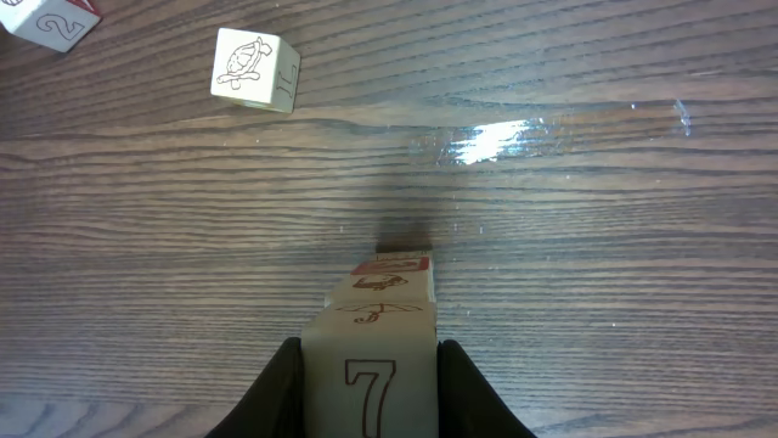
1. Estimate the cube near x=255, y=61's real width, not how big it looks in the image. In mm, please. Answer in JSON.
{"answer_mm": 38}
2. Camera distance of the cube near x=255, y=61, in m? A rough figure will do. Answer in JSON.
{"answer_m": 0.18}
